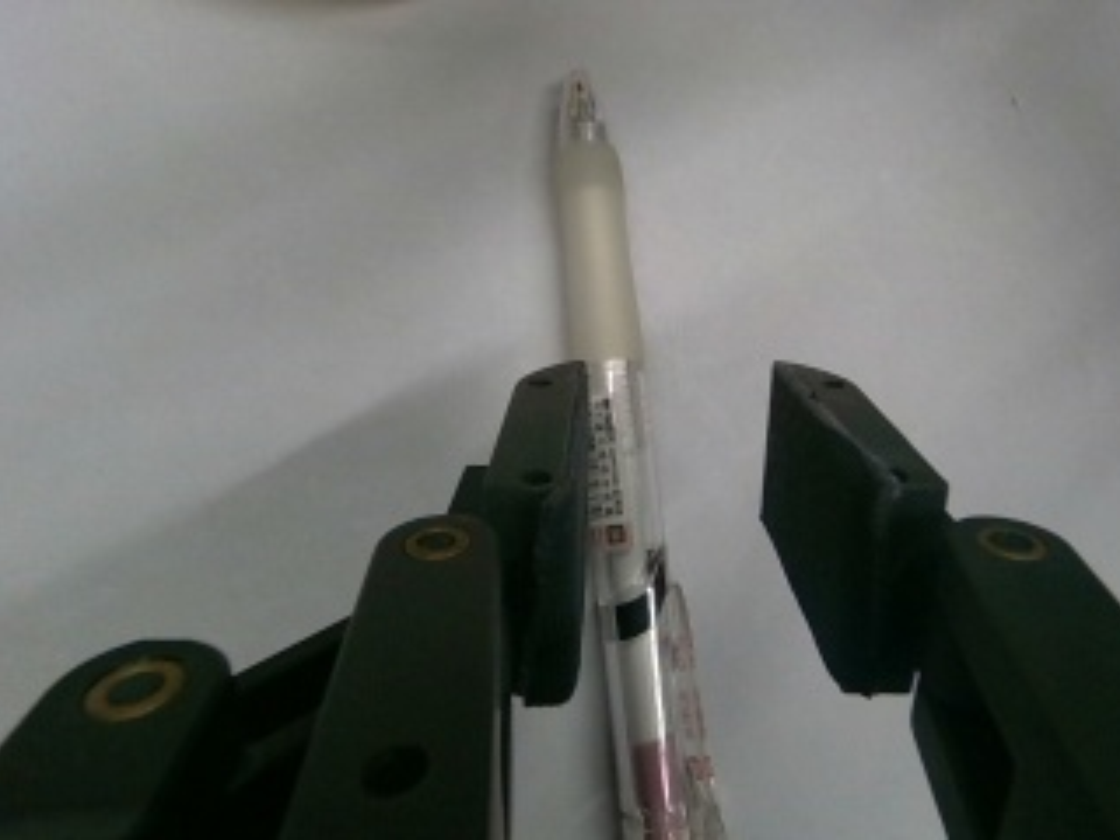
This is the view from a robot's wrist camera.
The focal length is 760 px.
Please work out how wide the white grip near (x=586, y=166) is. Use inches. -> 0.4
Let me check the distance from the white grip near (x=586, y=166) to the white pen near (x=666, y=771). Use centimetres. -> 9.8
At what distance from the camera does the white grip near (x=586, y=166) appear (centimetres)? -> 12.8
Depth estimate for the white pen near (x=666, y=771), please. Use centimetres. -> 11.5
